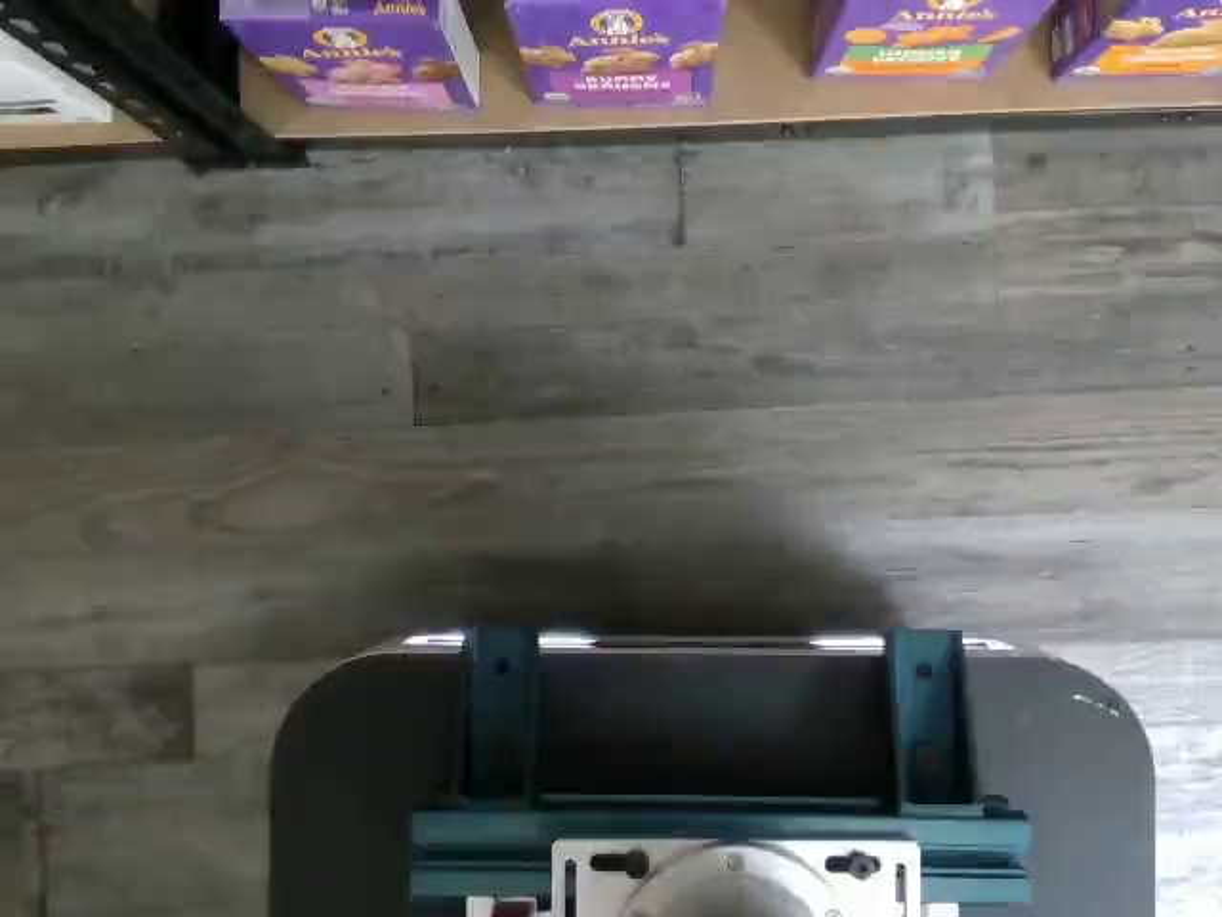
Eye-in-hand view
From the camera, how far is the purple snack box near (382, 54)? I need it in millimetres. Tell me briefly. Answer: It's 783 mm away.
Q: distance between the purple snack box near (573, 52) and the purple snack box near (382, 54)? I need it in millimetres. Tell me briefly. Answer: Estimated: 129 mm.
